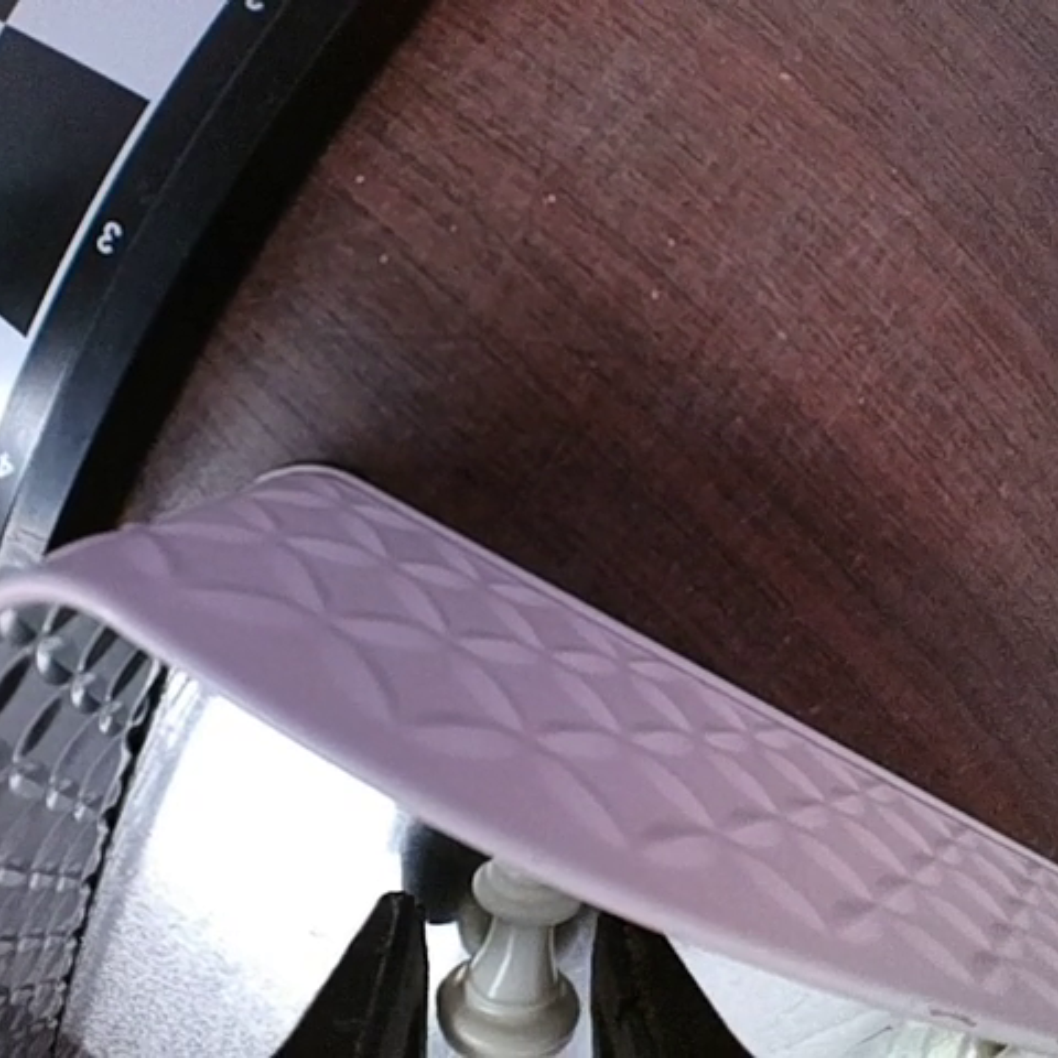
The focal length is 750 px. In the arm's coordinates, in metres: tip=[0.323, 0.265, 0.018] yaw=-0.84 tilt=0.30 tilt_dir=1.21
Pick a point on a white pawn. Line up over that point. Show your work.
White pawn: pixel (508, 1003)
Going straight down, the gripper lands at: (508, 924)
Offset right in the picture: about 0.002 m
Offset up in the picture: about -0.006 m
Picture right, in the arm's axes = (cos(yaw), sin(yaw)) = (cos(-0.84), sin(-0.84)) = (0.667, -0.745)
Picture up, in the arm's axes = (-sin(yaw), cos(yaw)) = (0.745, 0.667)
Move = offset right * picture right + offset up * picture up = 0.002 * (0.667, -0.745) + (-0.006) * (0.745, 0.667) = (-0.003, -0.005) m
New position = tip + move = (0.323, 0.265) + (-0.003, -0.005) = (0.320, 0.260) m
Distance to move = sqrt((-0.003)^2 + (-0.005)^2) = 0.006 m
Lined up before the move (within 0.02 m)? 0.006 < 0.02, so yes
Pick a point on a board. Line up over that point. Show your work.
Board: pixel (7, 170)
Going straight down, the gripper lands at: (508, 924)
Offset right in the picture: about -0.059 m
Offset up in the picture: about 0.101 m
Picture right, in the arm's axes = (cos(yaw), sin(yaw)) = (cos(-0.84), sin(-0.84)) = (0.667, -0.745)
Picture up, in the arm's axes = (-sin(yaw), cos(yaw)) = (0.745, 0.667)
Move = offset right * picture right + offset up * picture up = -0.059 * (0.667, -0.745) + 0.101 * (0.745, 0.667) = (0.036, 0.111) m
New position = tip + move = (0.323, 0.265) + (0.036, 0.111) = (0.359, 0.376) m
Distance to move = sqrt(0.036^2 + 0.111^2) = 0.117 m
Lined up before the move (within 0.02 m)? 0.117 >= 0.02, so no
